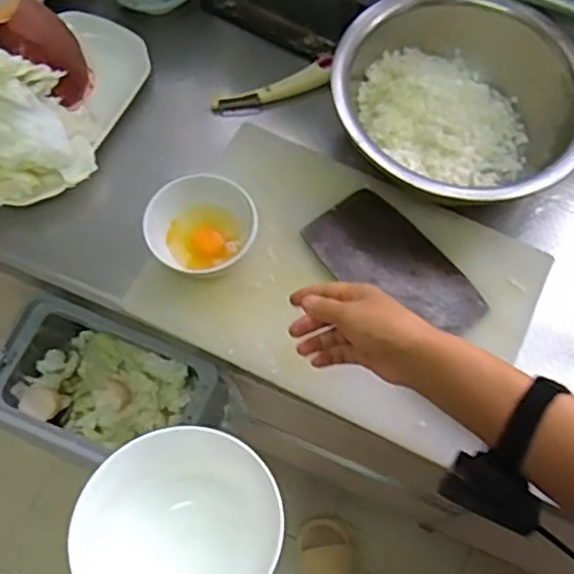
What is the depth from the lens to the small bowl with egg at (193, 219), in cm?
68.6
